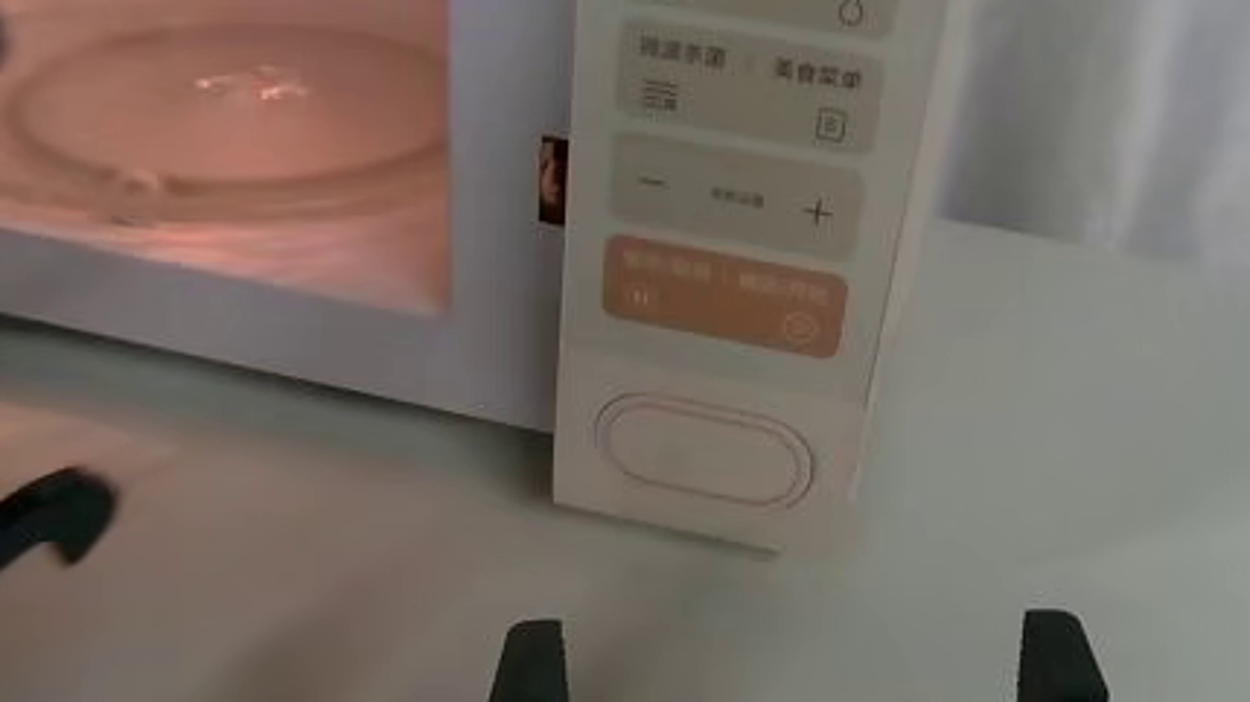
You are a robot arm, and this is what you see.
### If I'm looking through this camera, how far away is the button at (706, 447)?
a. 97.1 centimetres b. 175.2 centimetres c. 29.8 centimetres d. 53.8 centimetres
c

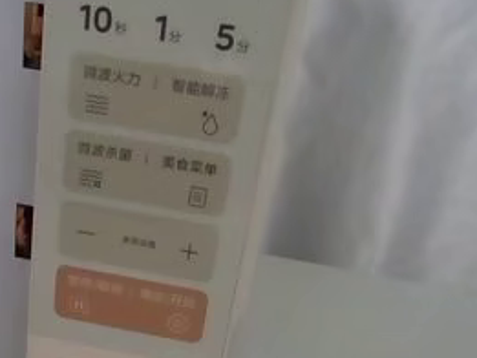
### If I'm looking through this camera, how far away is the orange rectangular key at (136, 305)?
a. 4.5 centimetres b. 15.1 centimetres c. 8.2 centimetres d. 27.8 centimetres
d

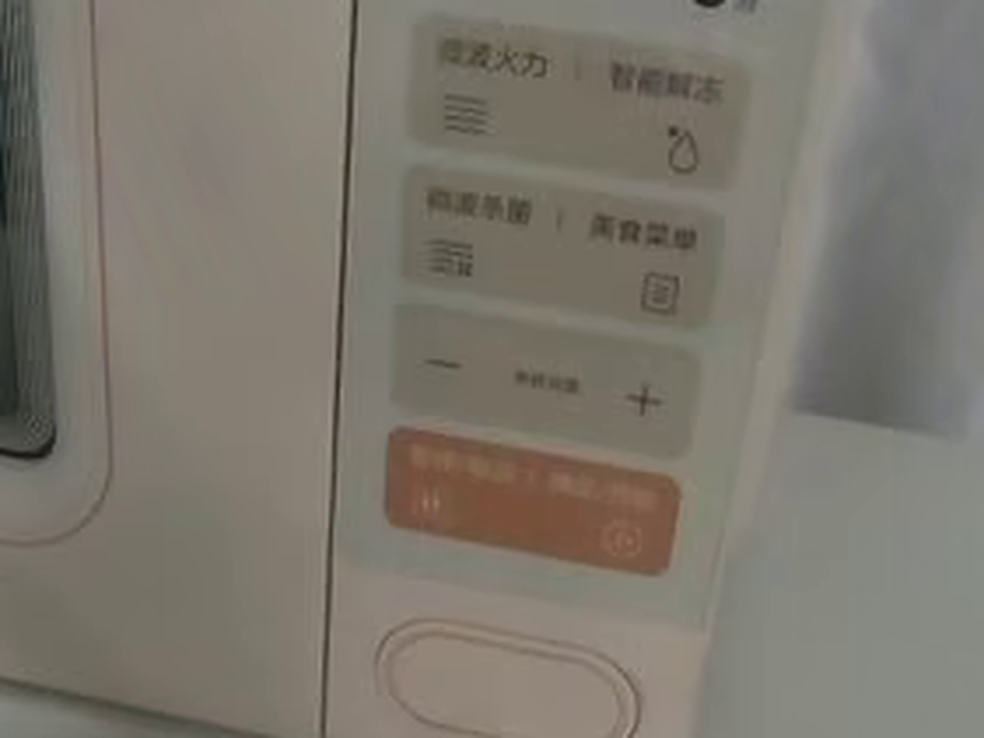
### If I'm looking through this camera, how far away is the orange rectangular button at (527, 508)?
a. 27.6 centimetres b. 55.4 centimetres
a

